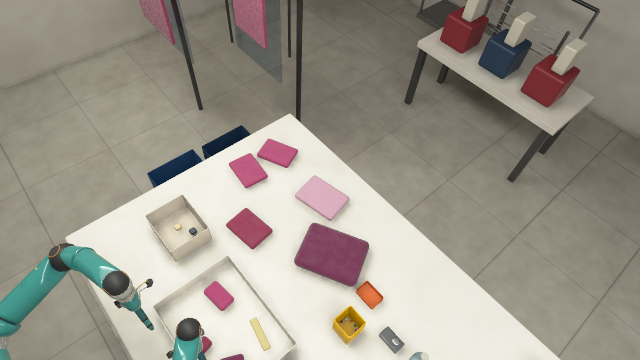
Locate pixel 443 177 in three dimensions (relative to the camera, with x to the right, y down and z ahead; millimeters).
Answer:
(925, -19, 3032)

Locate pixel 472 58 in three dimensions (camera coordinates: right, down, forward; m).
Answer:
(1.102, -0.878, 2.925)

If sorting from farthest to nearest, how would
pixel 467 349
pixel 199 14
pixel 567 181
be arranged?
pixel 199 14, pixel 567 181, pixel 467 349

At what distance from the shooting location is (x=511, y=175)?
3.000 metres

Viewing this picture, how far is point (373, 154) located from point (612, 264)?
175.7cm

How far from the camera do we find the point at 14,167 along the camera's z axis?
9.457ft

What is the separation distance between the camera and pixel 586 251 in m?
2.725

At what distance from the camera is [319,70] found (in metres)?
3.683

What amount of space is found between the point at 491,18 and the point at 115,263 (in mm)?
3765

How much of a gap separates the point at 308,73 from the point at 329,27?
2.458ft

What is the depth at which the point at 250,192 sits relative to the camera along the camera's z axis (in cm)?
192.8

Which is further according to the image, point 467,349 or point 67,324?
point 67,324

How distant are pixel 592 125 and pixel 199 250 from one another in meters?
3.398

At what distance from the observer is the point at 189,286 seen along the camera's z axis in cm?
162.3

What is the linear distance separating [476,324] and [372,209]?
64.7 cm

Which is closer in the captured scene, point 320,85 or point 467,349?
point 467,349

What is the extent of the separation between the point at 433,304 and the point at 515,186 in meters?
1.750

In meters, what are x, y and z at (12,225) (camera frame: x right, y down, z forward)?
(-1.986, 0.294, 2.616)

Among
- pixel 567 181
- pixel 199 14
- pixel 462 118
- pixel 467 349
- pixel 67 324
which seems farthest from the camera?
pixel 199 14

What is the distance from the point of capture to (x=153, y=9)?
2.382 metres

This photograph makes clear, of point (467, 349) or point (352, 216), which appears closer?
point (467, 349)

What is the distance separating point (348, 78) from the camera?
3639mm

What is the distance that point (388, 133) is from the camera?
128.63 inches
